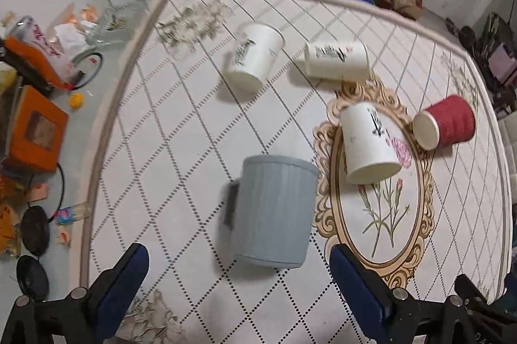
Prompt: If a tool must reach the grey ribbed mug from the side not facing the bottle at (x=79, y=211), is that left or right, from the camera's view?
Response: Right.

Prompt: From which side should air be blown at the bottle at (x=79, y=211) to move it away from the photo's middle, right or left?
Response: Right.

